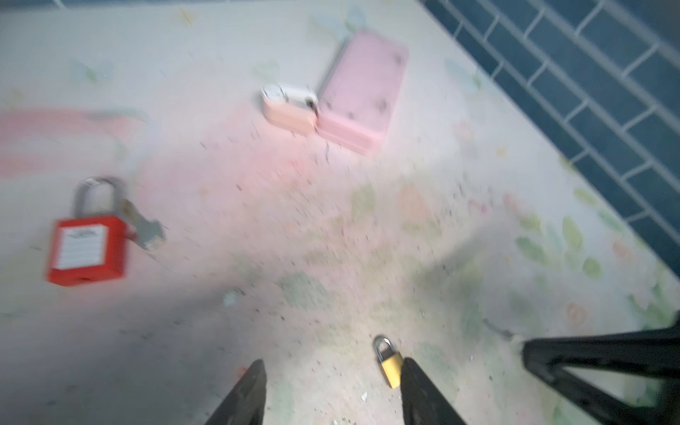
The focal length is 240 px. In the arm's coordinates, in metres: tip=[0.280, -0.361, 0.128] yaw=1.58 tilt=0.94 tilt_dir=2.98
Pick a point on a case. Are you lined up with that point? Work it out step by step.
Case: pixel (362, 92)
Spot straight below the gripper: (295, 364)
Error right in the picture ~ 0.063 m
Error up in the picture ~ 0.284 m
Picture right, in the arm's axes = (cos(yaw), sin(yaw)) = (cos(1.58), sin(1.58)) = (-0.009, 1.000)
Picture up, in the arm's axes = (-sin(yaw), cos(yaw)) = (-1.000, -0.009)
Move = error right * picture right + error up * picture up = 0.063 * (-0.009, 1.000) + 0.284 * (-1.000, -0.009) = (-0.285, 0.060) m
New position = tip + move = (0.280, -0.361) + (-0.285, 0.060) = (-0.005, -0.301) m
Length of the move = sqrt((-0.285)**2 + 0.060**2) = 0.291 m
Lined up (within 0.02 m)? 0.291 >= 0.02, so no
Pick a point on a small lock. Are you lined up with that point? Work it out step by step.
Small lock: pixel (390, 364)
Spot straight below the gripper: (295, 364)
Error right in the picture ~ 0.082 m
Error up in the picture ~ -0.001 m
Picture right, in the arm's axes = (cos(yaw), sin(yaw)) = (cos(1.58), sin(1.58)) = (-0.009, 1.000)
Picture up, in the arm's axes = (-sin(yaw), cos(yaw)) = (-1.000, -0.009)
Move = error right * picture right + error up * picture up = 0.082 * (-0.009, 1.000) + (-0.001) * (-1.000, -0.009) = (0.000, 0.082) m
New position = tip + move = (0.280, -0.361) + (0.000, 0.082) = (0.280, -0.279) m
Length of the move = sqrt(0.000**2 + 0.082**2) = 0.082 m
Lined up (within 0.02 m)? 0.082 >= 0.02, so no
